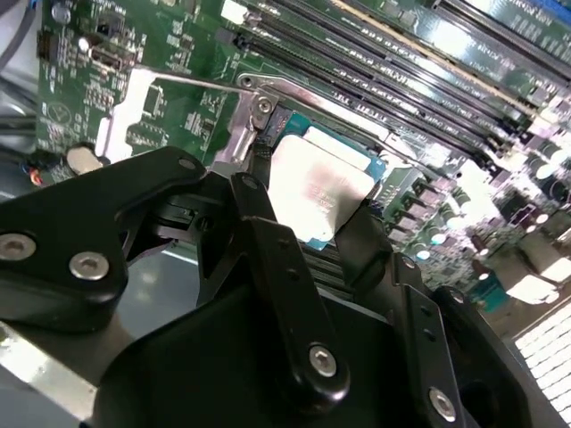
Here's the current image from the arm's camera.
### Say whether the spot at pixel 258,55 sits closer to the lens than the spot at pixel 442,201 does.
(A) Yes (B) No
A

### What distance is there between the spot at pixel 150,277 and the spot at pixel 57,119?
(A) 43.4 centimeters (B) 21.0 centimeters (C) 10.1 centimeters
C

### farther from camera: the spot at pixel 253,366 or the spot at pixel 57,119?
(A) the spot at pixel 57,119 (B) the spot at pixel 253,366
A

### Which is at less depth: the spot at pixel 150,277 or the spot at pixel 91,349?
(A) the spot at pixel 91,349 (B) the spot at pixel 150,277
A

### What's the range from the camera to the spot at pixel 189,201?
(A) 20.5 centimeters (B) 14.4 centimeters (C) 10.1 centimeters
C

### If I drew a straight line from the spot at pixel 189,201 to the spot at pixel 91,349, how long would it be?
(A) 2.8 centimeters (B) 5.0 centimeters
B

